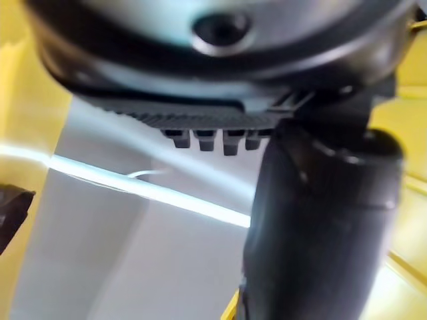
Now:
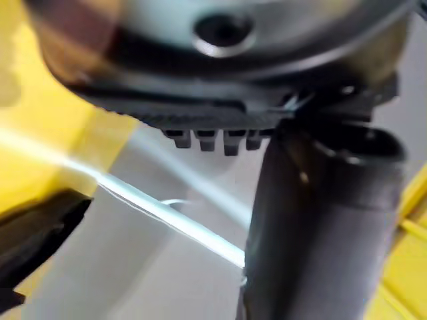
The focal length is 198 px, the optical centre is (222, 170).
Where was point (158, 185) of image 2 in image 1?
[117, 159]
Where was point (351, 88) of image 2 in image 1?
on the gripper
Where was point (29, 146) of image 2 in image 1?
out of view
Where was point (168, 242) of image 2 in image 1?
[143, 211]
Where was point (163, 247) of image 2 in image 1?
[139, 217]
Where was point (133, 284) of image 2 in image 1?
[120, 255]
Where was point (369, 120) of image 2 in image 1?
on the gripper
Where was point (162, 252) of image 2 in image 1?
[140, 221]
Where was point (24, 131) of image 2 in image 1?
out of view
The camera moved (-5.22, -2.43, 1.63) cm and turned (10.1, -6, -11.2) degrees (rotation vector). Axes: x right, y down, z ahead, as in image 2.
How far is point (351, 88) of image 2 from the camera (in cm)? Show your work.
Match in image 1: it moves with the camera, so can't triangulate
Depth: about 5.0 cm
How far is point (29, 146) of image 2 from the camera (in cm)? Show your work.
Match in image 1: out of view, so can't triangulate
Depth: about 19.9 cm
